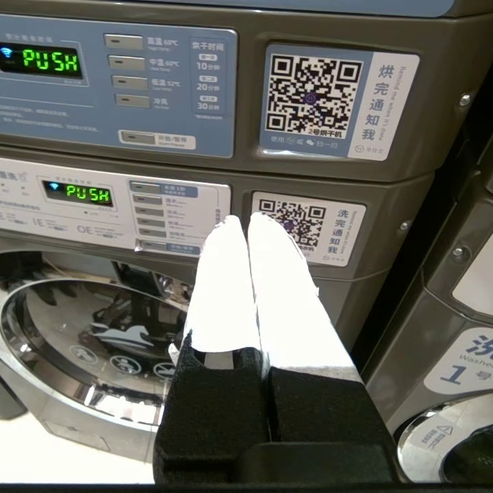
Input: If the aim is to nudge the display reading PUSH at x=23, y=59 so it ends up further from the QR sticker at x=312, y=83, should the gripper contact the display reading PUSH at x=23, y=59 on its right or left side from the camera's perspective? Return JSON.
Output: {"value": "right"}
Input: If this shot were displayed unmirrored, unlike a selfie preview, is the QR sticker at x=312, y=83 on the right or left of the display reading PUSH at x=23, y=59? Return JSON.
Output: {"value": "right"}
